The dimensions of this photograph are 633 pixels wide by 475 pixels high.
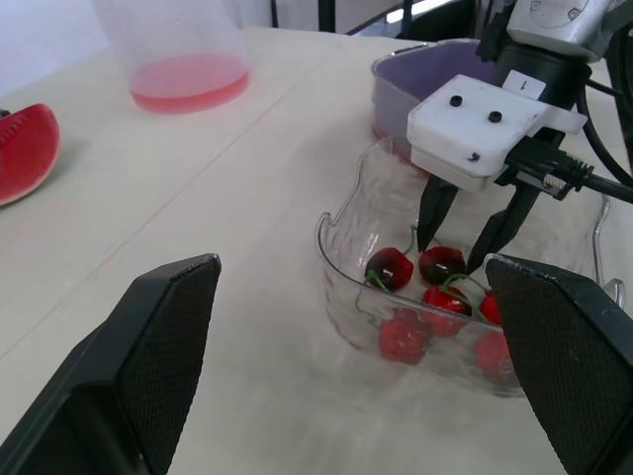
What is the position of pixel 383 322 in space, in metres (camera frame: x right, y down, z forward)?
(0.038, 0.046, 0.225)

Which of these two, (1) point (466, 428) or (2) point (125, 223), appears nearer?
(1) point (466, 428)

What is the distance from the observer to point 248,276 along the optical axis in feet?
0.923

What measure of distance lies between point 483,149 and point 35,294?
0.308 m

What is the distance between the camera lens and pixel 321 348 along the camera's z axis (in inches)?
9.38

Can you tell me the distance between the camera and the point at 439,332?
208 millimetres

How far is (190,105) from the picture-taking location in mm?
482

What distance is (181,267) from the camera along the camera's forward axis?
8.2 cm

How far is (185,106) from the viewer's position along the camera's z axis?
48.1cm

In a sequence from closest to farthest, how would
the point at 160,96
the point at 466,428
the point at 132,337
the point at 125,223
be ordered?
the point at 132,337
the point at 466,428
the point at 125,223
the point at 160,96

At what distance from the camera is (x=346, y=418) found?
209 mm

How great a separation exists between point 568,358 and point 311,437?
0.164 meters

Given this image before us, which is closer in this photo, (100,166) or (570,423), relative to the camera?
(570,423)

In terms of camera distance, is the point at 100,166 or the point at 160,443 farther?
the point at 100,166

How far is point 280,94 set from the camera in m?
0.511

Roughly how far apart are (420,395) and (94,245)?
0.271 m

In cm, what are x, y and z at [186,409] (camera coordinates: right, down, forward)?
(-2.6, 3.3, 7.7)

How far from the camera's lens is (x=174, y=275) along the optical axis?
76 mm

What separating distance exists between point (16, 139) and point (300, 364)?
1.140ft

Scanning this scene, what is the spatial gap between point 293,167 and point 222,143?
3.84 inches

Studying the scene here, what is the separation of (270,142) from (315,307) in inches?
8.88

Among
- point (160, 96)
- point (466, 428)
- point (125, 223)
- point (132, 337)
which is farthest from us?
point (160, 96)

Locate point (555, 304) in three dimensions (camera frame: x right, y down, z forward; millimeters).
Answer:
(45, 12, 72)
